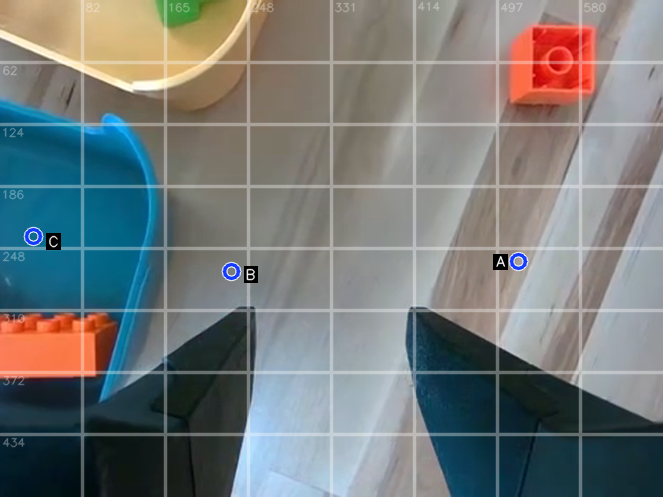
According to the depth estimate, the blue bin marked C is 8.4 in from the camera.
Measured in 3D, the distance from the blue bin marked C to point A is 9.9 in.
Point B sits 9.0 in from the camera.
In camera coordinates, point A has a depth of 9.6 in.
